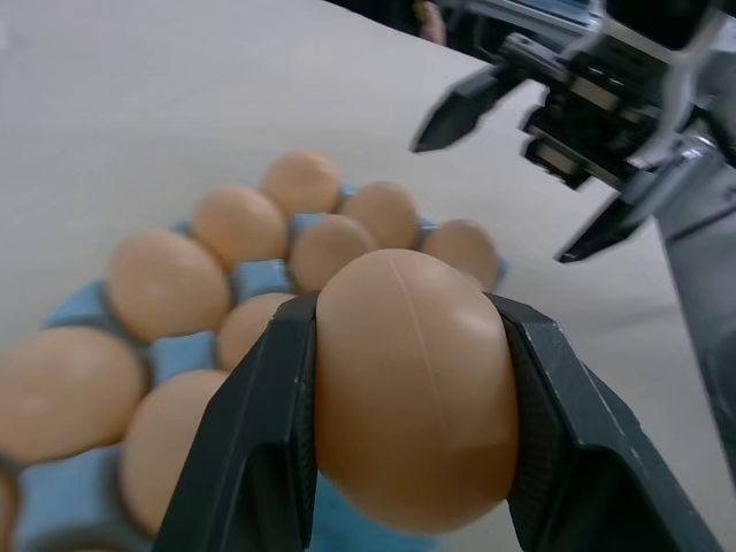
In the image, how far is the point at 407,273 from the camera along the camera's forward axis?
83mm

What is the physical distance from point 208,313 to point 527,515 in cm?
14.3

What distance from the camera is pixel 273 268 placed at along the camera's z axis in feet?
0.652

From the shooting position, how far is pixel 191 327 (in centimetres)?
17.4

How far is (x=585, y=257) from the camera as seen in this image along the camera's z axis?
8.28 inches

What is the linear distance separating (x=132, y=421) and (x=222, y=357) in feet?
0.121

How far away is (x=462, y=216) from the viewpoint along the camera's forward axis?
294 millimetres

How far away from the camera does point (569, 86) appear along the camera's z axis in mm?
210

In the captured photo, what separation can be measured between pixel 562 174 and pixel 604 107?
40 millimetres

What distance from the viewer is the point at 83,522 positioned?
0.117 m

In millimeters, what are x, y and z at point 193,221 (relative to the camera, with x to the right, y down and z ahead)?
(-83, -27, 216)

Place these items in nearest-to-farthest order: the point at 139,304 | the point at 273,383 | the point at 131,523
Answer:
1. the point at 273,383
2. the point at 131,523
3. the point at 139,304

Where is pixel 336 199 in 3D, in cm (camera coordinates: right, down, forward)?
(-1.7, -4.2, 24.3)

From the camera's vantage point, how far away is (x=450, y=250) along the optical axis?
0.223 m

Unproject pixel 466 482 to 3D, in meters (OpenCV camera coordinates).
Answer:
(0.015, 0.032, 0.070)

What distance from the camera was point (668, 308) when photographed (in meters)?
0.286

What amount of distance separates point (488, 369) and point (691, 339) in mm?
264

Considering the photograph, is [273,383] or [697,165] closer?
[273,383]

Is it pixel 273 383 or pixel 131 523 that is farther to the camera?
pixel 131 523

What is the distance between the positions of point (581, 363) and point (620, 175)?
176 millimetres

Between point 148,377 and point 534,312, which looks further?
point 148,377

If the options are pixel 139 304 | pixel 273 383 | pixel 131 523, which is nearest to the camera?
pixel 273 383

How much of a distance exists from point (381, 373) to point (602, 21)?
207mm
